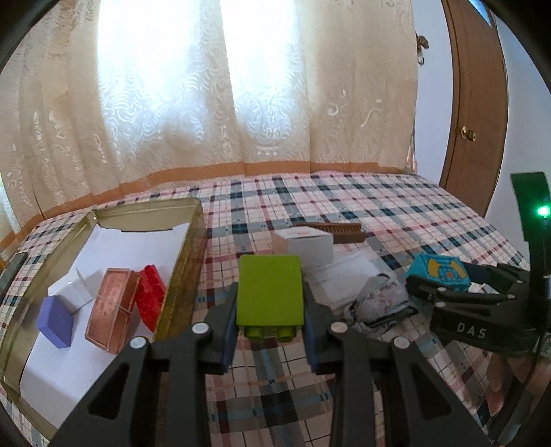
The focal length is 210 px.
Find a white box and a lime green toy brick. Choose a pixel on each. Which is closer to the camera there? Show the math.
White box: pixel (309, 245), depth: about 16.6 cm
Lime green toy brick: pixel (270, 292), depth: about 9.7 cm
Compare the depths: 9.7 < 16.6
Closer: lime green toy brick
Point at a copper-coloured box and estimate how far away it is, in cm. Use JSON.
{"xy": [112, 314], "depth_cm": 12.4}
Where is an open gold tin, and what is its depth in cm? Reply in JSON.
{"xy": [182, 261], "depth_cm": 16.1}
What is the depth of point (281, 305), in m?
0.093
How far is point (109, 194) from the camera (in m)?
0.368
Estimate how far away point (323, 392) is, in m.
0.114
